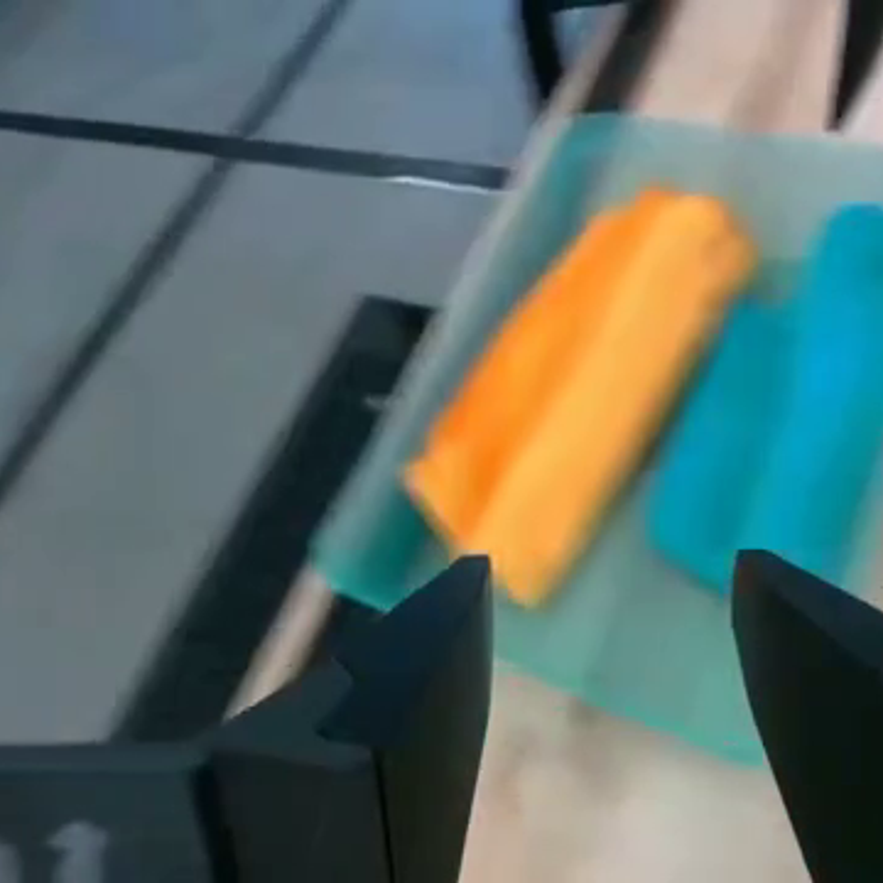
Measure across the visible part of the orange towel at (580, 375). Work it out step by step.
Actual size ≈ 8.4 cm
Edges: (504, 326), (660, 428)
Size in the image = √((660 - 504)² + (428 - 326)²) = 186 px
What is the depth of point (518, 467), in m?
0.32
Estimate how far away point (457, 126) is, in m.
1.67
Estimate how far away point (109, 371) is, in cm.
157.3
